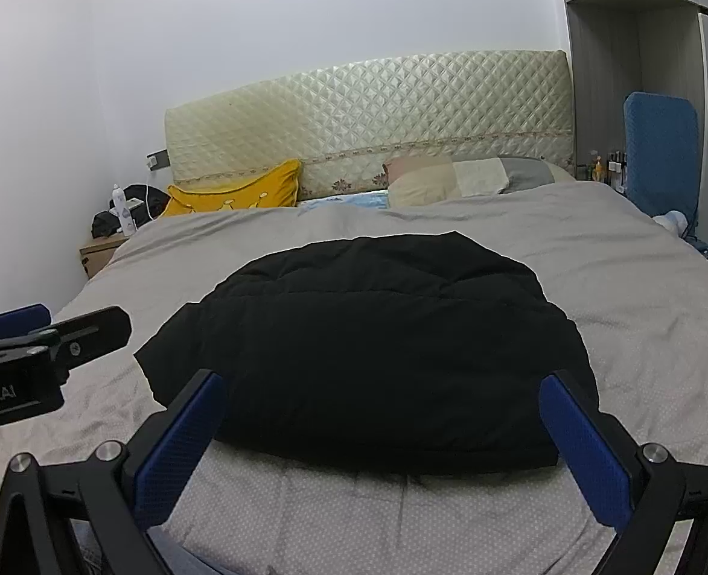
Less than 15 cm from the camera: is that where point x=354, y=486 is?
No.
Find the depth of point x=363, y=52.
Roughly 124.6 cm.
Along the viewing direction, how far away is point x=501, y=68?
Roughly 113.1 cm.
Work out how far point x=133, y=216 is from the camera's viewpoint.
Roughly 143.5 cm.
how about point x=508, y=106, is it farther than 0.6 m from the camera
Yes.
